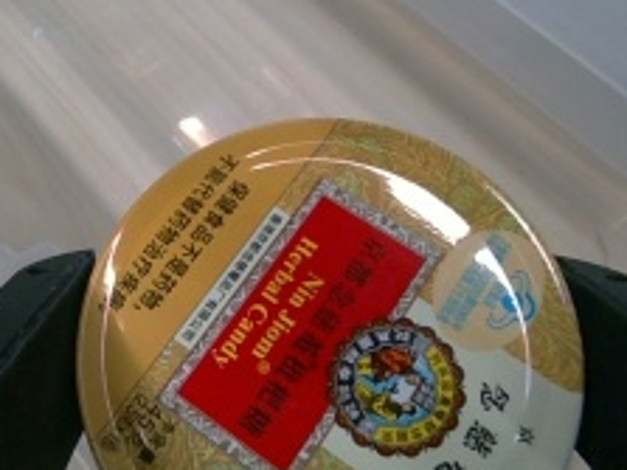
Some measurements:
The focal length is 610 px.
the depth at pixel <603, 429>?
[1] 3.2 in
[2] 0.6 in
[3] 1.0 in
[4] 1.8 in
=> 1
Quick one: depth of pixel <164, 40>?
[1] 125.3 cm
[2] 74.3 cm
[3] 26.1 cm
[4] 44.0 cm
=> 3
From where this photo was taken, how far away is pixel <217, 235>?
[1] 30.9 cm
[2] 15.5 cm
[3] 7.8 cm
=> 3
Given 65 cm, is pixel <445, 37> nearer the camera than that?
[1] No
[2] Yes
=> 2
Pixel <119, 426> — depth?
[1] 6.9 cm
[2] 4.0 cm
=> 1
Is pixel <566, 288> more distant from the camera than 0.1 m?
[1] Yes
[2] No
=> 2
